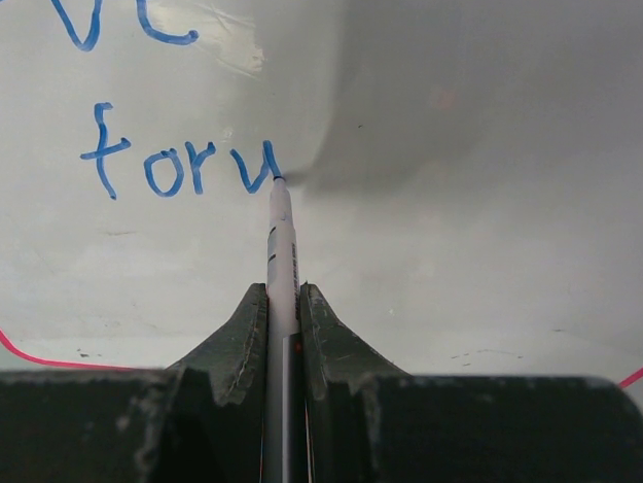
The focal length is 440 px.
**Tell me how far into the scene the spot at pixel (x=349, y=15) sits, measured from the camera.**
134mm.

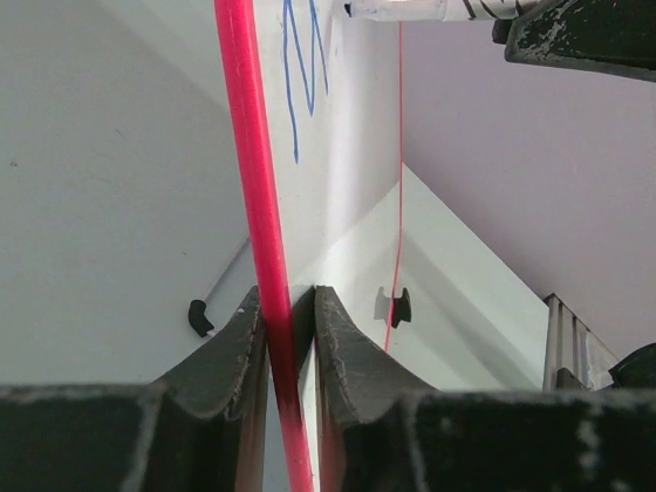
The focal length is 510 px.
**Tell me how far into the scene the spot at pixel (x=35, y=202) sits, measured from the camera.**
313mm.

